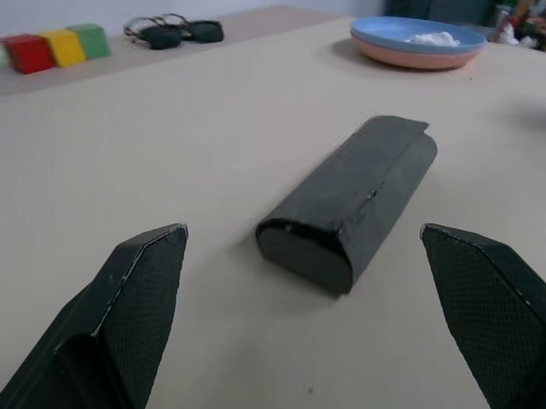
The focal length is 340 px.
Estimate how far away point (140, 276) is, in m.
0.070
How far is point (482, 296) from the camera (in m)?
0.073
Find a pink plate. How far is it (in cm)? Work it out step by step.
Location: (403, 59)
Endpoints: (360, 50), (469, 60)
Size in pixels = sqrt((469 - 360)^2 + (60 - 50)^2) = 109 px
True size ≈ 14.8 cm
Distance = focal length * true size / size in pixels = 340 * 14.8 / 109 = 46.2 cm
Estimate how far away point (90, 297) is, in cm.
6.2
